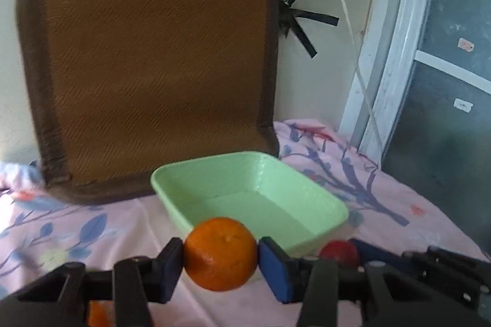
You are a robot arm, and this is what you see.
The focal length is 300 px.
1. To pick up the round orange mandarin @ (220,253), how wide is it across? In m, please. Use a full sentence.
A grasp on the round orange mandarin @ (220,253) requires a jaw opening of about 0.035 meters.
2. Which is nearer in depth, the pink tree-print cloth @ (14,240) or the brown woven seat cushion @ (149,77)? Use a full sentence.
In this photo, of the pink tree-print cloth @ (14,240) and the brown woven seat cushion @ (149,77), the one closer to the camera is the pink tree-print cloth.
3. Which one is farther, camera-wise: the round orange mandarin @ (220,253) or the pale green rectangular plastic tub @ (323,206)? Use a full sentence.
Comparing the round orange mandarin @ (220,253) with the pale green rectangular plastic tub @ (323,206), the object at greater depth is the pale green rectangular plastic tub.
